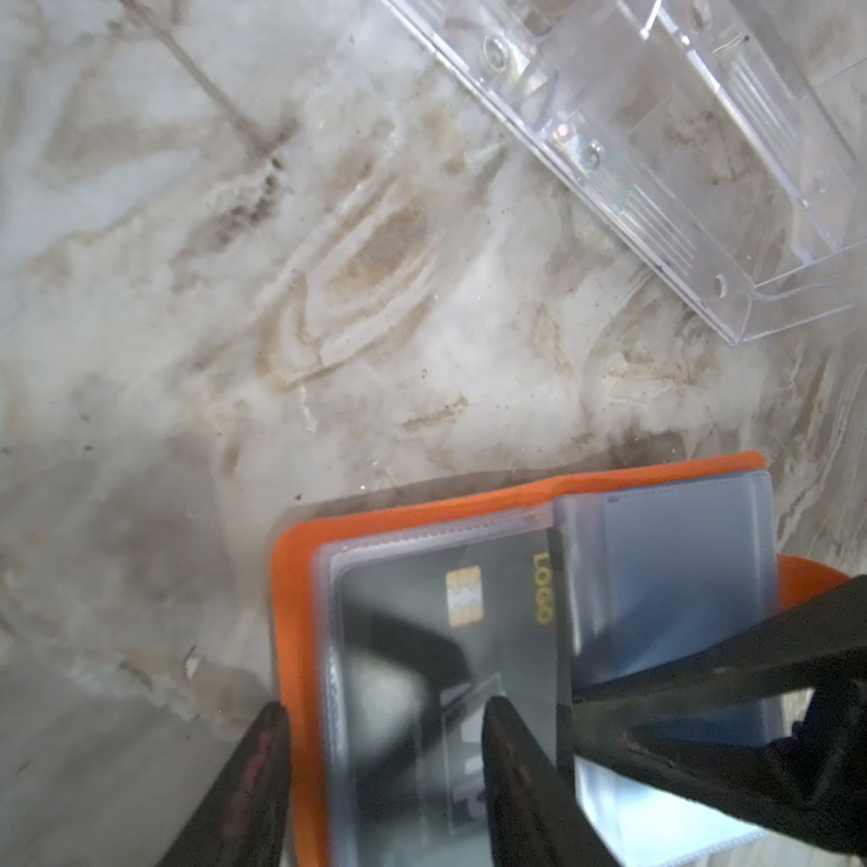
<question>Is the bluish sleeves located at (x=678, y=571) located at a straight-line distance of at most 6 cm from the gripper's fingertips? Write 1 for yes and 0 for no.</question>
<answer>0</answer>
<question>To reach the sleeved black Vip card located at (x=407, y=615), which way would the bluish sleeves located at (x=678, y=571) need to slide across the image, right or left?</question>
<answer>left</answer>
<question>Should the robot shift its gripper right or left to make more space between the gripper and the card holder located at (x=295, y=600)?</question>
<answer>right</answer>
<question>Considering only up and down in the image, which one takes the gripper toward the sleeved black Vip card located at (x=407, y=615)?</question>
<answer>up</answer>
